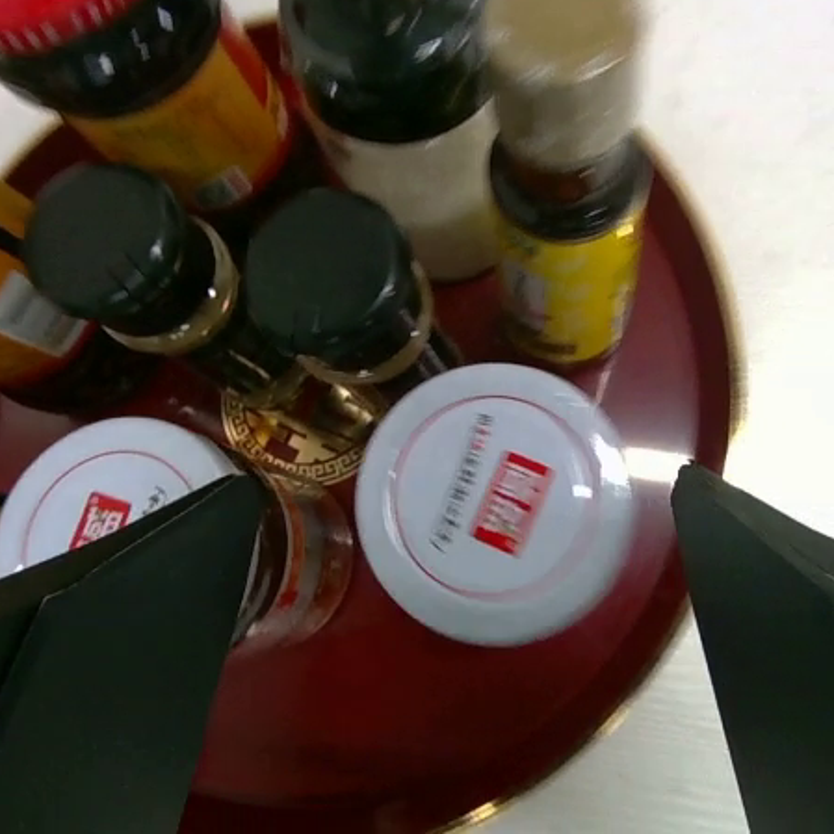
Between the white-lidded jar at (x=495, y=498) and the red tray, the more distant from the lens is the red tray.
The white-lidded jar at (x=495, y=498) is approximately 6 cm in width.
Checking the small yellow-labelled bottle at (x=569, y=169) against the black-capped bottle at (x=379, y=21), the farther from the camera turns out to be the black-capped bottle.
